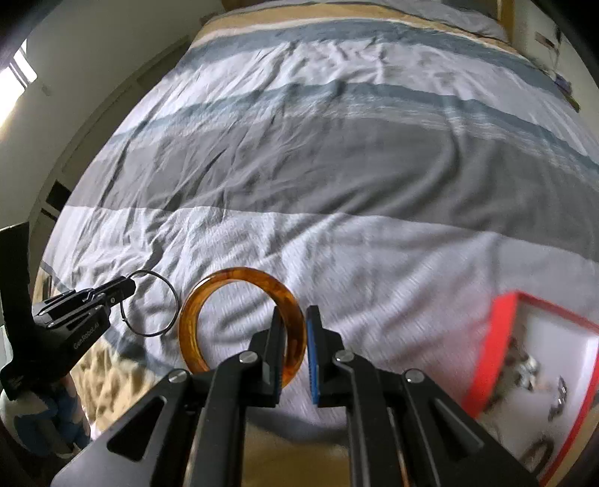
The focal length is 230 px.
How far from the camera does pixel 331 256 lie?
19.2 cm

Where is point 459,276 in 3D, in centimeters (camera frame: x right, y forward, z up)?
(13.9, 16.0, -2.1)

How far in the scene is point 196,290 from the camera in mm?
123

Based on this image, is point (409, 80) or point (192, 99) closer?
point (409, 80)

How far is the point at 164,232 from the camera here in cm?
25.9

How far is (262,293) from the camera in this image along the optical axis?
19.4cm

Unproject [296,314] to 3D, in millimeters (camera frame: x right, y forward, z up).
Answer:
(0, 114, -32)

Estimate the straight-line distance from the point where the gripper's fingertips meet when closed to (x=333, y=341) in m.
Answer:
0.042

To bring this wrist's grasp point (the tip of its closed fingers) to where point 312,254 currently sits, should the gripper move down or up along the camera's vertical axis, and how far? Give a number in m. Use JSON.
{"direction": "up", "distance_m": 0.034}

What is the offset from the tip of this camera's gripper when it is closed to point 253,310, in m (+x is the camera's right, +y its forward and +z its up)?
(-0.038, 0.062, -0.014)

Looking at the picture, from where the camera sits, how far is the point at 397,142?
8.89 inches

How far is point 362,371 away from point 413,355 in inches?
4.40

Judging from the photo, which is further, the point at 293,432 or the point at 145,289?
the point at 145,289

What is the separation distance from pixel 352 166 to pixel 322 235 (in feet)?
0.285

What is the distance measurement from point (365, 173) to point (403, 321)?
0.478 ft

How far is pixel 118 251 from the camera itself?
0.886 feet

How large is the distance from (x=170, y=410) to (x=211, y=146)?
33.6 centimetres

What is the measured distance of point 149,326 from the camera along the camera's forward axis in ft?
0.704

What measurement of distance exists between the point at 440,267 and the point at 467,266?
2.8 centimetres

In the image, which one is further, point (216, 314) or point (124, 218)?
point (124, 218)

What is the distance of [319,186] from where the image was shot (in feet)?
0.728

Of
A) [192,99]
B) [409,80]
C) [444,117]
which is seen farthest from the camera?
[192,99]

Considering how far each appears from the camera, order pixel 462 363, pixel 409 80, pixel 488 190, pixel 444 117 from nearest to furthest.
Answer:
pixel 462 363
pixel 488 190
pixel 444 117
pixel 409 80

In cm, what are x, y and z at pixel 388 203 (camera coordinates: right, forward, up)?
(8.5, 19.8, 4.4)

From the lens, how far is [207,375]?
0.233 ft

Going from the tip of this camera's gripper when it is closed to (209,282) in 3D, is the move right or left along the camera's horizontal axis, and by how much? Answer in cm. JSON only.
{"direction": "left", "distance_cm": 5.0}

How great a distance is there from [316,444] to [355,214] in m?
0.201
